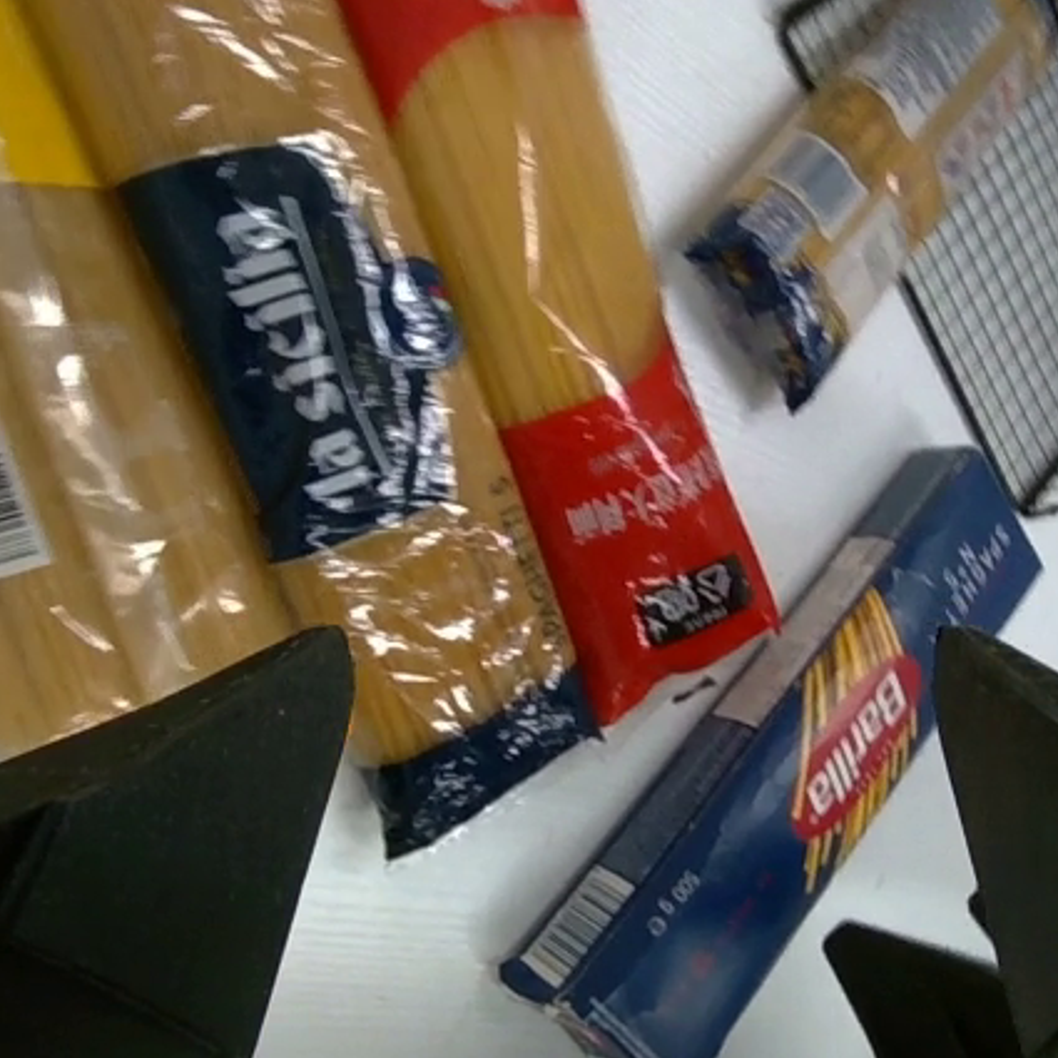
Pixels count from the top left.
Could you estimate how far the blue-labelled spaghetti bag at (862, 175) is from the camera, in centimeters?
36.3 centimeters.
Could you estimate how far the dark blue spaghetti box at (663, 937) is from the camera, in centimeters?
31.1 centimeters.
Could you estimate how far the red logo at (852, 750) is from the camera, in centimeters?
35.5 centimeters.
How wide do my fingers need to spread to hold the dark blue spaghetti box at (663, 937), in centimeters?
Around 7.0 centimeters across.
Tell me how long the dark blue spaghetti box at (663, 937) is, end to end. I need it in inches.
Looks like 10.5 inches.
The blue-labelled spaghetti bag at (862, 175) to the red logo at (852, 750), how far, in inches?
Roughly 8.4 inches.
